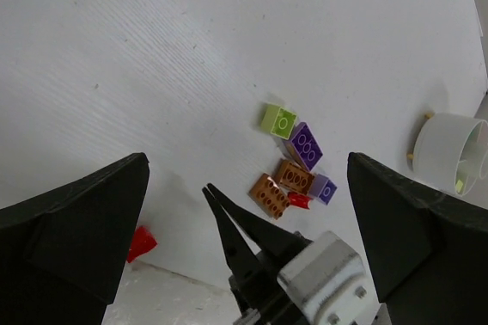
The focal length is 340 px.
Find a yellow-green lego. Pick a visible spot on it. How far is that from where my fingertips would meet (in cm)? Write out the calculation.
Where the fingertips would meet: pixel (245, 160), depth ≈ 14.9 cm
Yellow-green lego: pixel (277, 122), depth ≈ 37.9 cm
Ahead = object depth - fingertip depth = 37.9 - 14.9 = 23.0 cm
Right of the fingertips ≈ 2.8 cm
Down from the fingertips ≈ -1.7 cm
Total distance = sqrt(ahead^2 + right^2 + down^2) = sqrt(23.0^2 + 2.8^2 + (-1.7)^2) = 23.2 cm
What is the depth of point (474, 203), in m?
0.835
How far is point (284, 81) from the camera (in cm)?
39.7
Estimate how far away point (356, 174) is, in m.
0.135
